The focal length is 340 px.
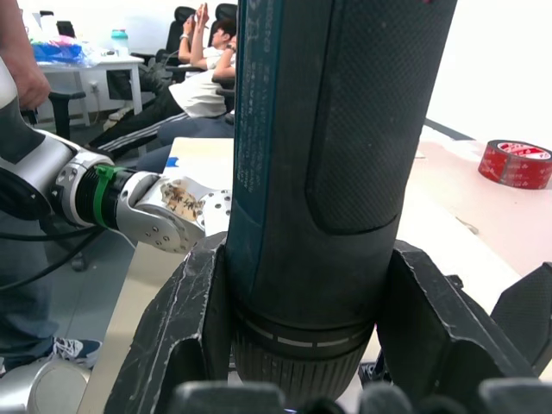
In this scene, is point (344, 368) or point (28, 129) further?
point (28, 129)

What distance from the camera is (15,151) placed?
0.849 ft

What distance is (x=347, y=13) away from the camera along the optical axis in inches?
2.03

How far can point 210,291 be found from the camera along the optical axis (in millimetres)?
65

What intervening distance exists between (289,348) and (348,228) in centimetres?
3.1

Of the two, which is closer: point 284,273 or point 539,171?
point 284,273

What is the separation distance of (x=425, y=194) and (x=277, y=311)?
48.4cm

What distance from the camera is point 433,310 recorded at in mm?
61

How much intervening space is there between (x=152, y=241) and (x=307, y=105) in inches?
9.95

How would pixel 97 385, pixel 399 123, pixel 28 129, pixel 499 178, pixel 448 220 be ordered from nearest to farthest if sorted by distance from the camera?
pixel 399 123 < pixel 97 385 < pixel 28 129 < pixel 448 220 < pixel 499 178

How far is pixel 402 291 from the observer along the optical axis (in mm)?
73

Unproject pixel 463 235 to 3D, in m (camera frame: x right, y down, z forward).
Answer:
(0.219, 0.037, 0.400)

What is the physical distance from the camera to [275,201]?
2.44 inches

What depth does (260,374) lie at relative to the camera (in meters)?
0.08

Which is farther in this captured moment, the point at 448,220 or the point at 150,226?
the point at 448,220

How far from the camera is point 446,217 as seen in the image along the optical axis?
439 millimetres

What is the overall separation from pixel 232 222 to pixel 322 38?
0.04 metres

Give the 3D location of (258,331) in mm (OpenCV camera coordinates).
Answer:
(-4, 28, 76)

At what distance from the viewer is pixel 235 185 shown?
0.224 ft

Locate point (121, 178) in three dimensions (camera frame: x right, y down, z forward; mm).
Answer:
(-127, -21, 277)

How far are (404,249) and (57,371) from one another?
407 millimetres

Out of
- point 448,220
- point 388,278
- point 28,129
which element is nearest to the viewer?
point 388,278

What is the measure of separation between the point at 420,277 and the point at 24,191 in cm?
29.8
